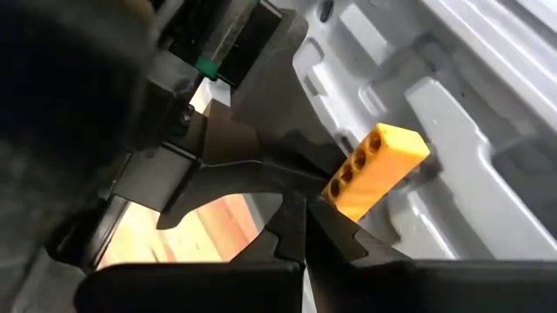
Need the farther of the spot at 262,183 and the spot at 382,251 from the camera.
Options: the spot at 382,251 | the spot at 262,183
the spot at 262,183
What is the distance between the camera and the spot at 298,168?
Options: 10.1 centimetres | 22.0 centimetres | 2.1 centimetres | 4.6 centimetres
10.1 centimetres
Seen from the camera, which is farther off, the spot at 279,249 or the spot at 157,142?
Options: the spot at 279,249 | the spot at 157,142
the spot at 157,142
From this vantage point, how far off is the spot at 198,152?
Options: 16.7 centimetres | 5.1 centimetres | 9.2 centimetres
9.2 centimetres
Find the depth of the spot at 305,184.
Options: 10.4 centimetres | 7.0 centimetres
10.4 centimetres
